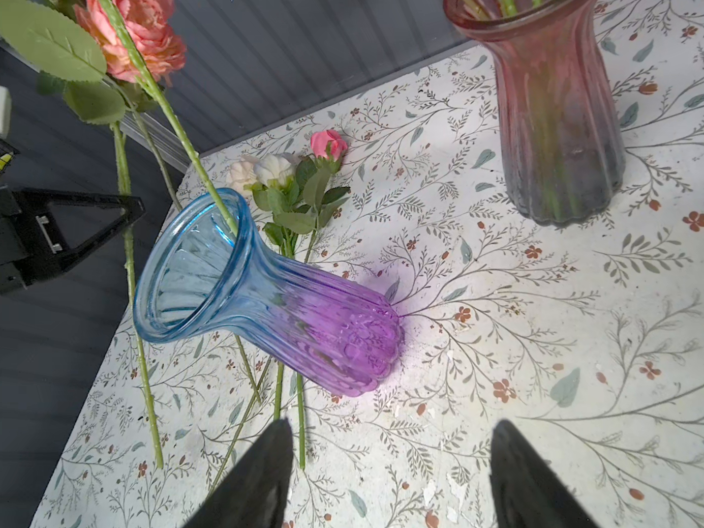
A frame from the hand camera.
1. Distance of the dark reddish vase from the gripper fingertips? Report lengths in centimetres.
Approx. 24.0 cm
